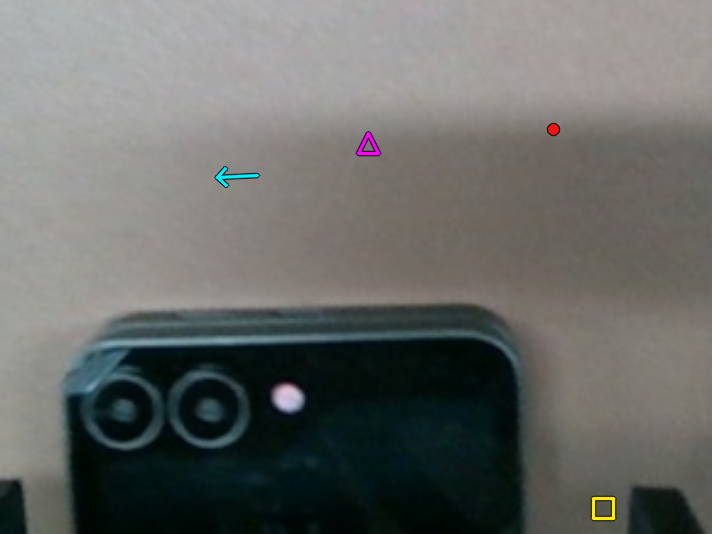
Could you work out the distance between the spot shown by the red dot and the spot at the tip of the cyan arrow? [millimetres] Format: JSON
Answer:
{"value_mm": 56}
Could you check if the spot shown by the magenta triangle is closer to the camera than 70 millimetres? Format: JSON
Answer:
{"value": false}
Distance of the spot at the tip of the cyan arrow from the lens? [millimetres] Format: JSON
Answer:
{"value_mm": 171}
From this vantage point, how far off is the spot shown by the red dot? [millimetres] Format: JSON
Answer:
{"value_mm": 166}
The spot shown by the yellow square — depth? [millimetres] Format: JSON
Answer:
{"value_mm": 181}
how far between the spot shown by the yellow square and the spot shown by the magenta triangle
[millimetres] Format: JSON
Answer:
{"value_mm": 75}
